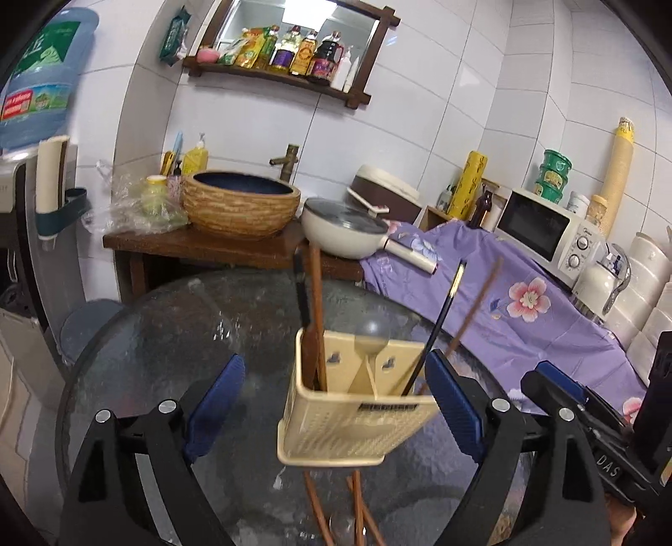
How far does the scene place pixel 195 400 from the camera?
74 millimetres

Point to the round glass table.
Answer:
[167,336]

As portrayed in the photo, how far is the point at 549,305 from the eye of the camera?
60.5 centimetres

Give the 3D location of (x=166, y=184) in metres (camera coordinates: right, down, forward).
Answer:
(-0.604, -0.350, 0.727)

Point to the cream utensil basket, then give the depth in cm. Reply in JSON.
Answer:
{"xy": [342, 428], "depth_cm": 19.6}

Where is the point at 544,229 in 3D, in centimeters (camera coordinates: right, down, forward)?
(78.8, -20.1, 71.7)

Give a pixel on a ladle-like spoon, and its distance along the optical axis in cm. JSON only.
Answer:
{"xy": [370, 336], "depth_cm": 23.3}

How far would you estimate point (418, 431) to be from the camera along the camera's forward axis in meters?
0.33

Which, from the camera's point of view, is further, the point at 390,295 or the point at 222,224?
the point at 390,295

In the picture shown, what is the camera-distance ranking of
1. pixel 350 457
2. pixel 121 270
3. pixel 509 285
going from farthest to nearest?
pixel 509 285, pixel 121 270, pixel 350 457

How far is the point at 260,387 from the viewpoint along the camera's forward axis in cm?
32.7

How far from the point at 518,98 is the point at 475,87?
0.24 meters

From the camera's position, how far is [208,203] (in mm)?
593

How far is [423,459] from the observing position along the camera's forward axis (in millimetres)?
282

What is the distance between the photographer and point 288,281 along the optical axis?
597 millimetres

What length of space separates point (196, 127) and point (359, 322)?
37.47 inches

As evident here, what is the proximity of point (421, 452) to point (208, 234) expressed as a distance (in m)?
0.72

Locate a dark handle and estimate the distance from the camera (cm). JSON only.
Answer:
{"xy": [301, 294], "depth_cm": 20.7}

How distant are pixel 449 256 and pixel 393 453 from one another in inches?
32.59

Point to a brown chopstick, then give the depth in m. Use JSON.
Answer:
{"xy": [317, 311], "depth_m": 0.205}

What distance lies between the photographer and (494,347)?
649mm

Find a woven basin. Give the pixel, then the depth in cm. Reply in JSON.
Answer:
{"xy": [241, 206], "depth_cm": 60.9}

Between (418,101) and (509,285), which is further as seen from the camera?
(418,101)
